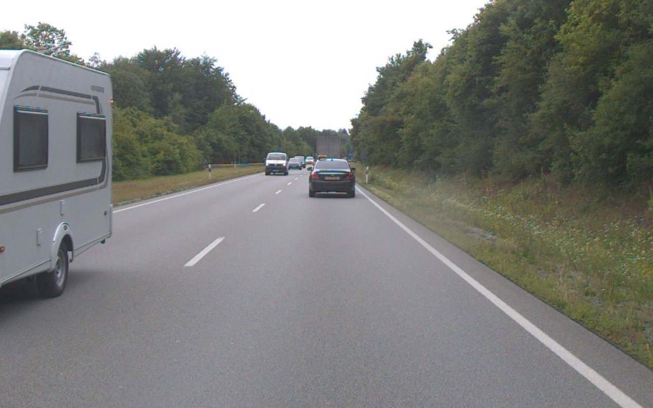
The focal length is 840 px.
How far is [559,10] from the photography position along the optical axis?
2781cm

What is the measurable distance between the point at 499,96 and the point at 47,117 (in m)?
28.9

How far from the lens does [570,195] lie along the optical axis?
2394cm

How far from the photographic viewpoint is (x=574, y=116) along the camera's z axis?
80.6ft

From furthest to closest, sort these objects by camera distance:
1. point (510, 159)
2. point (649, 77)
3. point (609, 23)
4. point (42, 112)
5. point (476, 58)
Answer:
point (476, 58) → point (510, 159) → point (609, 23) → point (649, 77) → point (42, 112)

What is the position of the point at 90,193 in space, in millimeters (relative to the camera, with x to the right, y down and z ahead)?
(-2857, -128, 10248)

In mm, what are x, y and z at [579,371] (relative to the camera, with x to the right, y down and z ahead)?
(1843, 1163, 6198)

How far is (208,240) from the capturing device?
15.6 m

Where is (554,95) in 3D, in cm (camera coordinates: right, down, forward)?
(680, -307, 2491)

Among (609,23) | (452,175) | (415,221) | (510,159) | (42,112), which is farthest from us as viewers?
(452,175)

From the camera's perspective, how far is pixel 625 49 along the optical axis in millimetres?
20783

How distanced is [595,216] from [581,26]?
4712 mm

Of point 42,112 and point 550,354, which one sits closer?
point 550,354

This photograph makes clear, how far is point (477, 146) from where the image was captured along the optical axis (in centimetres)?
3578

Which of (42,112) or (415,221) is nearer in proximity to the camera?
(42,112)

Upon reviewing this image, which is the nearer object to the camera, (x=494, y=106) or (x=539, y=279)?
(x=539, y=279)

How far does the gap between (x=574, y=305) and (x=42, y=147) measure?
5721 mm

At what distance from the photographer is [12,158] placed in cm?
876

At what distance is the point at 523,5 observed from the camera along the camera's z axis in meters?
32.7

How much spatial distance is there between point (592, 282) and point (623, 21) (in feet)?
40.6

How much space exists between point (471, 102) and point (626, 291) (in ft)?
87.1

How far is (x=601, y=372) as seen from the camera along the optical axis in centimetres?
618

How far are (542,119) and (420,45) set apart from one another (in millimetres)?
54770
